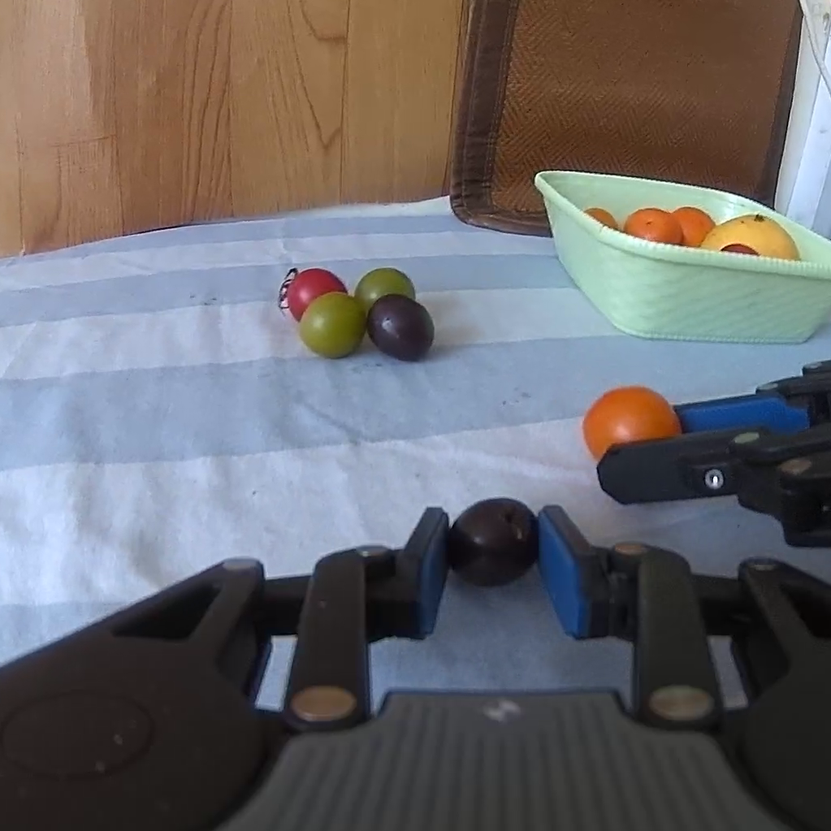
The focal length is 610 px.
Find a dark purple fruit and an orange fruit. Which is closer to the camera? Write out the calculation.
Dark purple fruit: at (493, 543), depth ≈ 14.0 cm
Orange fruit: at (629, 421), depth ≈ 18.5 cm
Depths: 14.0 < 18.5
Answer: dark purple fruit
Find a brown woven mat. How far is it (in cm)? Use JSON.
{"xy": [617, 59], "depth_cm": 46.9}
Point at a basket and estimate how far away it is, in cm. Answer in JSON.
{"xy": [698, 303], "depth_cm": 28.6}
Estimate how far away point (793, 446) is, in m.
0.13
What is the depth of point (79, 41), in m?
0.31
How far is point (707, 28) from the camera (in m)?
0.48
